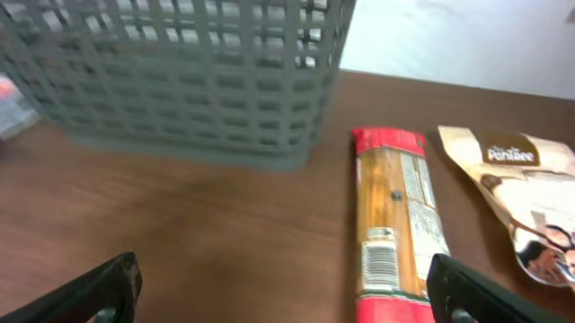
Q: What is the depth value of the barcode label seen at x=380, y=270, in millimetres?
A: About 232 millimetres
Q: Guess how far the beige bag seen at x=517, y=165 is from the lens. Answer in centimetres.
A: About 36.7 centimetres
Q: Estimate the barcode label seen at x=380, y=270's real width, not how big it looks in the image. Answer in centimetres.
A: About 2.8 centimetres
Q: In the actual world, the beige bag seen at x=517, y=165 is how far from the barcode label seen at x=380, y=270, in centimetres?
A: About 27.1 centimetres
